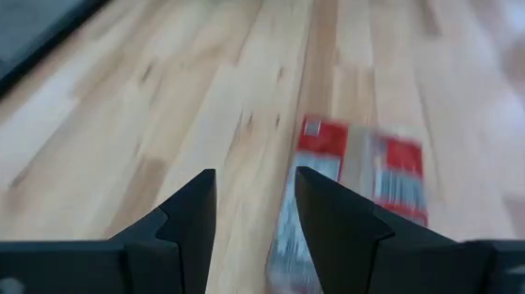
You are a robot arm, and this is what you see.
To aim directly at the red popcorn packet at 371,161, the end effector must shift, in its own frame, down.
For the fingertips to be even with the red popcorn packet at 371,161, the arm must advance 12.4 centimetres.
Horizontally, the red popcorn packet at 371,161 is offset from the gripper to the right.
